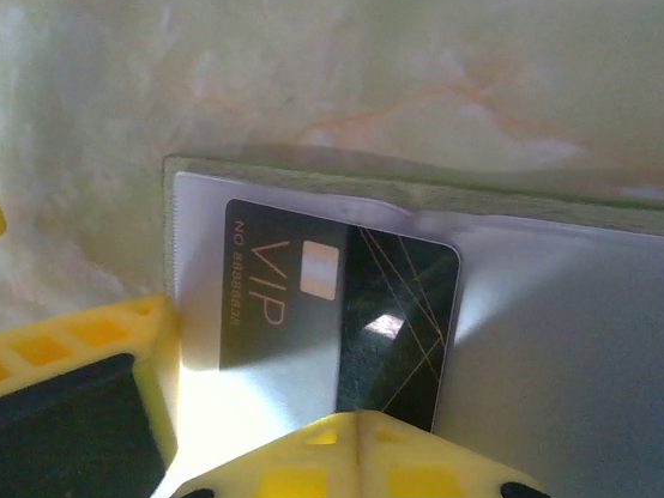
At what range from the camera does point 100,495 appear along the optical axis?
9.1 centimetres

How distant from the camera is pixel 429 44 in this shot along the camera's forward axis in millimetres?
87

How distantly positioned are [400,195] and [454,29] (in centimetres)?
3.2

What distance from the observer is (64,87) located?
0.154 metres

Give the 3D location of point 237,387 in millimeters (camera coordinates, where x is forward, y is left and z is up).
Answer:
(126, 25, -37)

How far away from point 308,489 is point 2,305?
18.7 centimetres

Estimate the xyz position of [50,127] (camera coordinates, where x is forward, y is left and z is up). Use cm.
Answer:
(16.2, 9.6, 4.2)

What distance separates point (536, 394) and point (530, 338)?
0.42 inches

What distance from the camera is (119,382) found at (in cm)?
8.8

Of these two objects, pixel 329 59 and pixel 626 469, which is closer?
pixel 626 469

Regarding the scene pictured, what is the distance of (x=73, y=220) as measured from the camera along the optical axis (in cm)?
16.2

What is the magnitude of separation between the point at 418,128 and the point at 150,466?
0.091 m

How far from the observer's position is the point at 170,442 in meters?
0.106

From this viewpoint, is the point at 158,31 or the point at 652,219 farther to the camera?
the point at 158,31

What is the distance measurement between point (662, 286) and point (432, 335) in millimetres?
40

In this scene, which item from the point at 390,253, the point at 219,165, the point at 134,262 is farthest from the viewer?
the point at 134,262

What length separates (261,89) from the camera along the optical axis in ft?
0.361

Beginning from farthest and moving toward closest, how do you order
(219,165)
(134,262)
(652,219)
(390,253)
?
(134,262) > (219,165) > (390,253) > (652,219)

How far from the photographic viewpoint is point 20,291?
190mm

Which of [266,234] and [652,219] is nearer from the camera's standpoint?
[652,219]

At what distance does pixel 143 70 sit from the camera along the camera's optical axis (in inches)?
5.21

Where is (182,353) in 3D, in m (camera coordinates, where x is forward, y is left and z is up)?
(0.137, 0.044, -0.031)

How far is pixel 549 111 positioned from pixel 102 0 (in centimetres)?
13.0
